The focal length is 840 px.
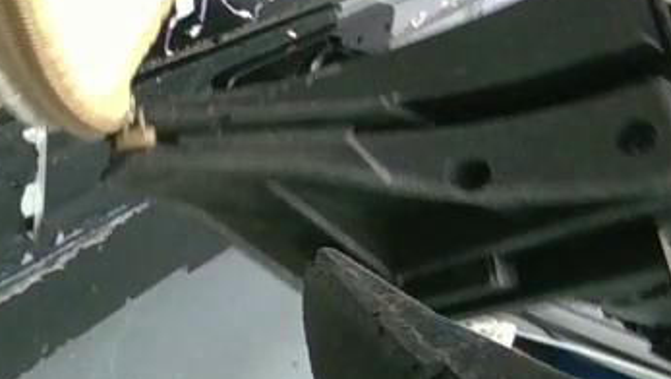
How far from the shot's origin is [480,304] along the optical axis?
0.22 m

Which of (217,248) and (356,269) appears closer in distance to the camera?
(356,269)

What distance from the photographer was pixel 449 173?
0.19 meters

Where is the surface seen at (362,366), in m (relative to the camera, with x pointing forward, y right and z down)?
(0.117, 0.003, 0.024)

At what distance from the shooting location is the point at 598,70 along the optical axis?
0.20 meters

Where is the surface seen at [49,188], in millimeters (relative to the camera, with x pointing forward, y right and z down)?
(341, -121, 0)

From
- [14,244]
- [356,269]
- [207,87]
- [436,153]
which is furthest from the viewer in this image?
[207,87]

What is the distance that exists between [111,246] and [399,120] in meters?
0.23

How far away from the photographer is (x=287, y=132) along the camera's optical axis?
0.19 meters

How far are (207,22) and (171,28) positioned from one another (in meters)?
0.03

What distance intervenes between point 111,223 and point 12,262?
6.3cm

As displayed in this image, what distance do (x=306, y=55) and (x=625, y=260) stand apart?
31.0 cm

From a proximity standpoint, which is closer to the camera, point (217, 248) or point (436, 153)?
point (436, 153)

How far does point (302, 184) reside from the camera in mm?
195

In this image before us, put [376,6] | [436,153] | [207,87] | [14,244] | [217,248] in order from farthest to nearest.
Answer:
[376,6]
[217,248]
[207,87]
[14,244]
[436,153]

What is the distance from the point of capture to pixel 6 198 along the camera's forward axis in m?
0.32

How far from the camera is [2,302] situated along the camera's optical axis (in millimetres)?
335

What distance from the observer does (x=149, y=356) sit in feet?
1.52

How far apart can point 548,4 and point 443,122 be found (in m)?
0.04

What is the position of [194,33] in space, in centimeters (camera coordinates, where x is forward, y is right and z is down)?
(39.9, -6.8, -7.5)

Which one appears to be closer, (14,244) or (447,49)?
(447,49)

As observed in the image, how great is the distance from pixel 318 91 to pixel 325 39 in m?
0.32

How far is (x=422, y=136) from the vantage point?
0.638 feet
